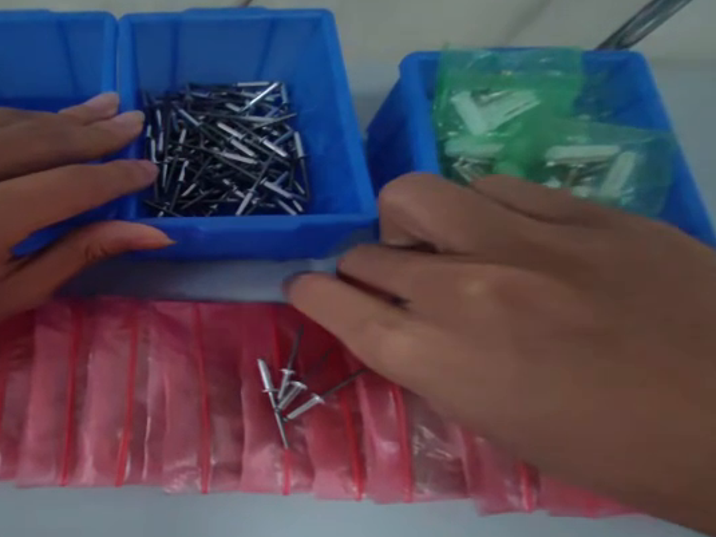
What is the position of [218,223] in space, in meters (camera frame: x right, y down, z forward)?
(-0.048, -0.024, 0.160)

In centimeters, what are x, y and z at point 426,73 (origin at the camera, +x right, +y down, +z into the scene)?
(2.1, -10.6, 23.2)

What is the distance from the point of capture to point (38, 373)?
0.13m

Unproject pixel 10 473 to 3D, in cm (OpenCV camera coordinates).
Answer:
(-11.8, 9.8, 10.8)

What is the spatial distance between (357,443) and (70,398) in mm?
115

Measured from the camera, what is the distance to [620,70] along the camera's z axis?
0.897 feet

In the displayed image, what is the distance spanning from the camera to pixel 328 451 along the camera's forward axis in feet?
0.54

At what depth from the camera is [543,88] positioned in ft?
0.81

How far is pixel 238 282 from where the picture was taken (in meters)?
0.20

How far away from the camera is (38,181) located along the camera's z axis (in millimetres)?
102

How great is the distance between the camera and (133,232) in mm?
141

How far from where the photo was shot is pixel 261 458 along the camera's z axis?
0.499 feet

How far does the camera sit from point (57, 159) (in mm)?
121
